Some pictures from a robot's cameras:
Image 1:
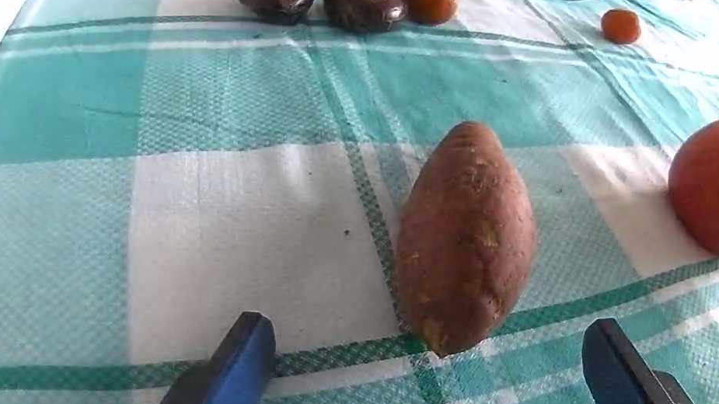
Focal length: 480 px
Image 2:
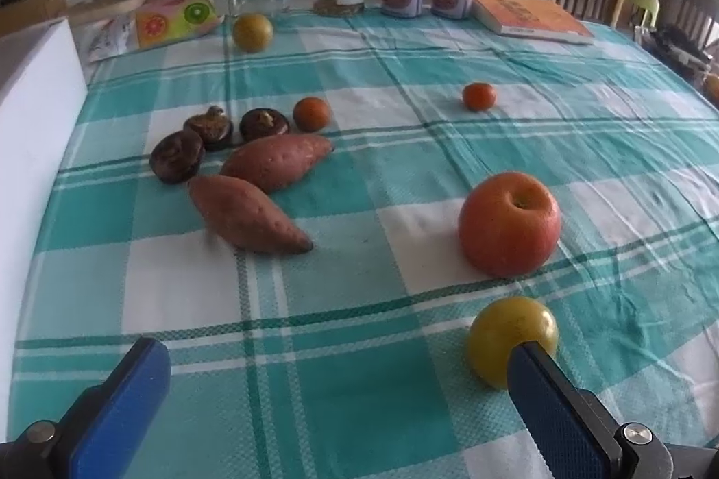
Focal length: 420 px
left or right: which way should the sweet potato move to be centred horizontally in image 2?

right

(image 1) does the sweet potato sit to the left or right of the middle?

right

